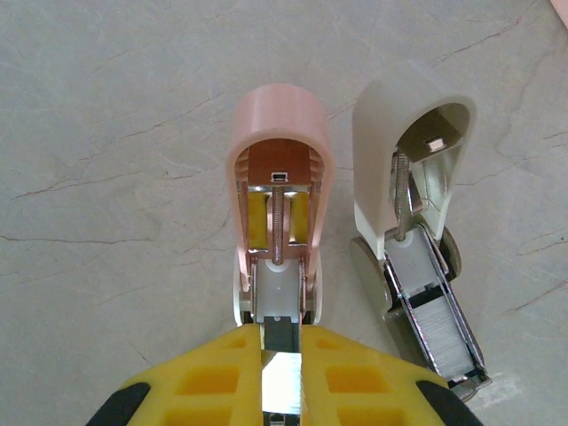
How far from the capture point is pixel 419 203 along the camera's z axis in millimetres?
104

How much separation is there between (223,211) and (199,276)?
2.6 centimetres

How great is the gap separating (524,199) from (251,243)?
0.367 ft

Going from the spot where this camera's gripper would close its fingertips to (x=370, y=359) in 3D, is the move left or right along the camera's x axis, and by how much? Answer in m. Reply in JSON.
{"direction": "right", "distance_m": 0.018}

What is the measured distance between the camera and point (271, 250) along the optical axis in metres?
0.10

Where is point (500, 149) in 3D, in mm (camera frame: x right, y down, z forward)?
(88, -26, 138)

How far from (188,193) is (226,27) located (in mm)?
71

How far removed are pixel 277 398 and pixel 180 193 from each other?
0.08m

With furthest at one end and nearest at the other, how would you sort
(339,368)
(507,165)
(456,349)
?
(507,165) > (456,349) > (339,368)

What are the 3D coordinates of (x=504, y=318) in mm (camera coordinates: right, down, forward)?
(84, 39, 129)

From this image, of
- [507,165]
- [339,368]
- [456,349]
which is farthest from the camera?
[507,165]

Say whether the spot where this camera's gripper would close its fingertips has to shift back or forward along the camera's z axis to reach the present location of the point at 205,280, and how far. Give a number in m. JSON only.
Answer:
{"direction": "forward", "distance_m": 0.036}

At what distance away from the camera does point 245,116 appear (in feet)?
0.23

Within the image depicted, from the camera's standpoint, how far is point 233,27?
143 millimetres

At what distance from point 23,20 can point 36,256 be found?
0.10 metres

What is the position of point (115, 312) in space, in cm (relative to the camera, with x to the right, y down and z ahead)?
(-6.0, 3.6, 12.7)

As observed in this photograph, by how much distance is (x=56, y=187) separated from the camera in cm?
13.3

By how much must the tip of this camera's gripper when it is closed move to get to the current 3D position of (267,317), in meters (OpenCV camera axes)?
(-0.004, -0.005, 0.008)

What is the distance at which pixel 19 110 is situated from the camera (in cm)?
13.7

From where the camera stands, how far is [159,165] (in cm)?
13.5

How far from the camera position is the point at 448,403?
5.7 centimetres

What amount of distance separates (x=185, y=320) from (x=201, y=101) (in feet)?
0.28

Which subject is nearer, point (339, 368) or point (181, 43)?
point (339, 368)

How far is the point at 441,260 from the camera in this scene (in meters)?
0.11

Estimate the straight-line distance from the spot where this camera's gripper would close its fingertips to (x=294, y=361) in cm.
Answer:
0.8

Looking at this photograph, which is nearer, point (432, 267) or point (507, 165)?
point (432, 267)

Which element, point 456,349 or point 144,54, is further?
point 144,54
